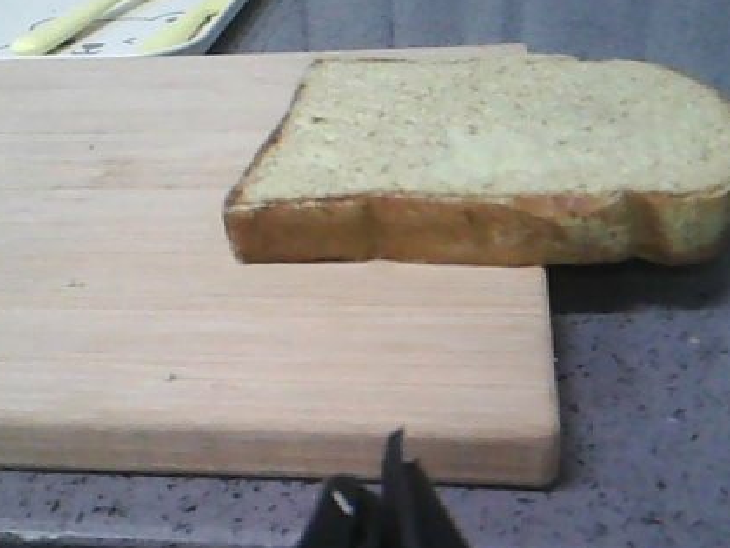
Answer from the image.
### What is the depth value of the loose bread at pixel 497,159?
242 mm

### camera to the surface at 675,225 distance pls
219 mm

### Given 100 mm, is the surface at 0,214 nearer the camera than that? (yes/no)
no

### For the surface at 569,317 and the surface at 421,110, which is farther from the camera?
the surface at 421,110

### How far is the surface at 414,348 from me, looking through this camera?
201 mm

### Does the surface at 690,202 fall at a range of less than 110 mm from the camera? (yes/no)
no

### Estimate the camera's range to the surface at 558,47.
417 mm

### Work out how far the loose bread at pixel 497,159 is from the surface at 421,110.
45 mm

